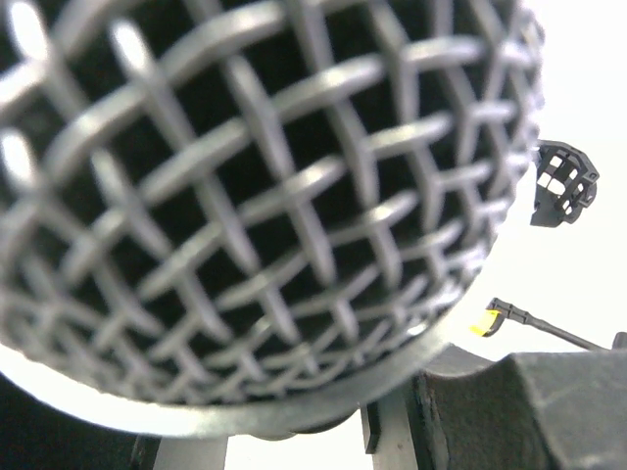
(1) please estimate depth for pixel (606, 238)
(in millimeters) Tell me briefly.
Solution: Estimated at 555 mm.
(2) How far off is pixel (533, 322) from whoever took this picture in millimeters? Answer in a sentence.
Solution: I'd estimate 487 mm.
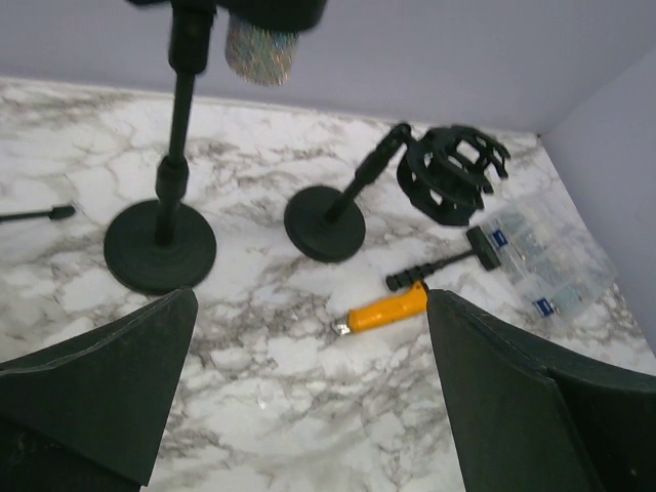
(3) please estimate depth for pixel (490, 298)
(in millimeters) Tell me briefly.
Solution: Estimated at 590 mm.
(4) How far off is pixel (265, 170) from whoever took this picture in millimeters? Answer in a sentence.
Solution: I'd estimate 524 mm.
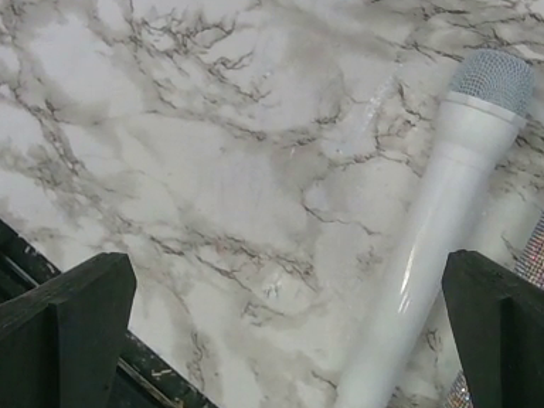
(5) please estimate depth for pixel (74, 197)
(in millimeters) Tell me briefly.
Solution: Estimated at 442 mm.
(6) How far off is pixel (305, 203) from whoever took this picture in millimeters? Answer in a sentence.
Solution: I'd estimate 366 mm.
